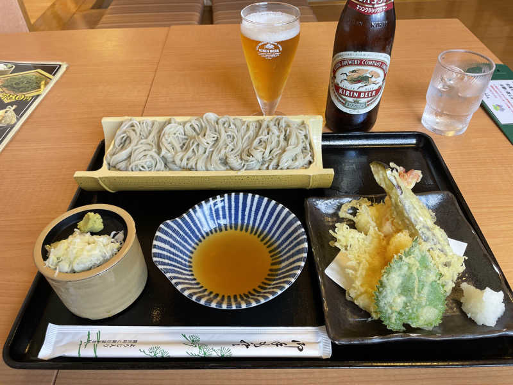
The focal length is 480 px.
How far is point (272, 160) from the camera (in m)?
0.500
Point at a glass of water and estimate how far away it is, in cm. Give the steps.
Position in the image: (456, 90)
Edges: (436, 133), (474, 52)
Size in the image = √((474 - 436)² + (133 - 52)²) = 89 px
Physical size ≈ 10.8 cm
Distance from the camera = focal length · physical size / size in the image = 480 · 10.8 / 89 = 58.2 cm
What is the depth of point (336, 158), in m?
0.554
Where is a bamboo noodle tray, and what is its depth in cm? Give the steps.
Position in the image: (210, 178)
Edges: (75, 172), (331, 169)
Size in the image = √((331 - 75)² + (172 - 169)²) = 256 px
Physical size ≈ 26.1 cm
Distance from the camera = focal length · physical size / size in the image = 480 · 26.1 / 256 = 48.9 cm
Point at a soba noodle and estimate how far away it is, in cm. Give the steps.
Position in the image: (210, 145)
Edges: (109, 151), (308, 143)
Size in the image = √((308 - 109)² + (151 - 143)²) = 199 px
Physical size ≈ 21.4 cm
Distance from the camera = focal length · physical size / size in the image = 480 · 21.4 / 199 = 51.6 cm
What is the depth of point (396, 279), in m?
0.381
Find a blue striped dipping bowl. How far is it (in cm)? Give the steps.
Position in the image: (226, 219)
Edges: (151, 251), (306, 241)
Size in the image = √((306 - 151)² + (251 - 241)²) = 155 px
Physical size ≈ 14.4 cm
Distance from the camera = focal length · physical size / size in the image = 480 · 14.4 / 155 = 44.6 cm
